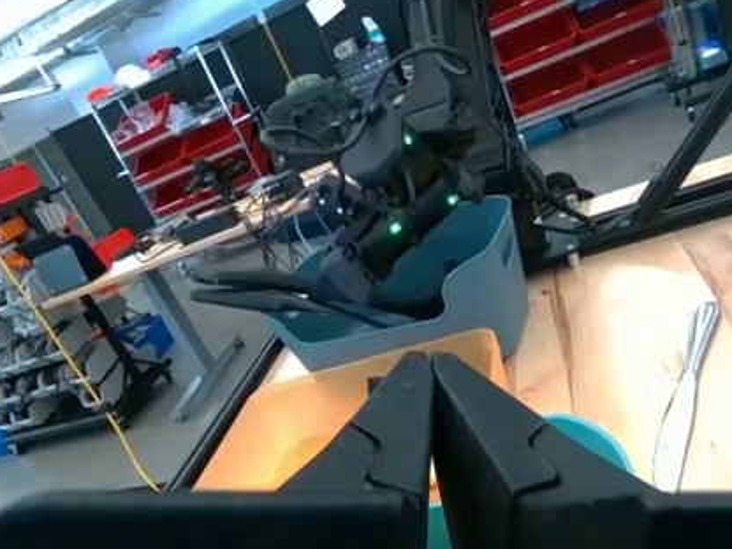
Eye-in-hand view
Let me know the depth of the point at column 92, row 23.
roughly 446 cm

From the camera's point of view, which is nearer: the point at column 498, row 396 or the point at column 18, row 338?
the point at column 498, row 396

The point at column 553, row 76 from the point at column 572, row 122, distance?
roughly 35 cm

Which is farther away in this picture, the point at column 572, row 122 or the point at column 317, row 264?
the point at column 572, row 122

How much distance lies between the point at column 317, row 264 and the point at column 92, row 23, point to point?
roughly 482 cm

I'd like the distance from the camera to the point at column 164, row 131.
roughly 459 cm

